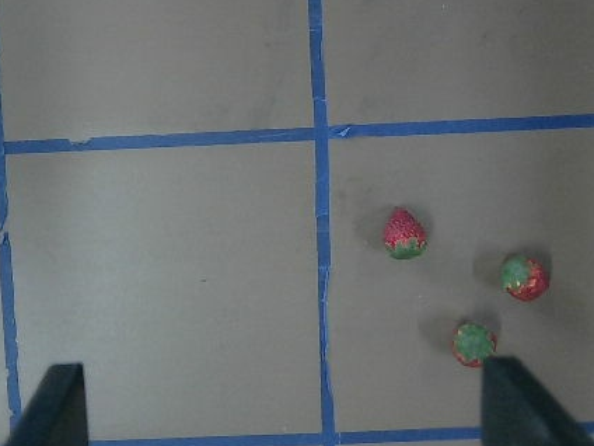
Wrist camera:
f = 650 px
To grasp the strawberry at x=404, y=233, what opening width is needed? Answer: 2.9 centimetres.
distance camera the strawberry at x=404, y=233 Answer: 46.6 centimetres.
